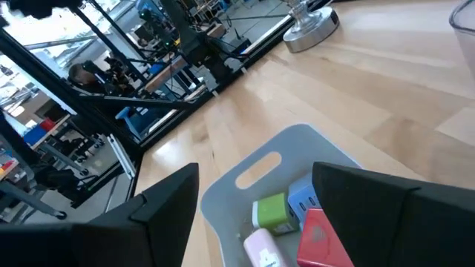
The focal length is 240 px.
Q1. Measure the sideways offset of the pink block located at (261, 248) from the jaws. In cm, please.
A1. Right 1 cm.

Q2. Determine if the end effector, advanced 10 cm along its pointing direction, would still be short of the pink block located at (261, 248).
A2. No.

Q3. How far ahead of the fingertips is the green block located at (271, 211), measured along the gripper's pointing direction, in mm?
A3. About 103 mm.

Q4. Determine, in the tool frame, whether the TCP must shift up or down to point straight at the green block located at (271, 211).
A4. Down.

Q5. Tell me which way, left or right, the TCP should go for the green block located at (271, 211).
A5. Right.

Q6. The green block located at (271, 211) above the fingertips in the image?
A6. No.

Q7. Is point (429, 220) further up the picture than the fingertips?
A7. No.

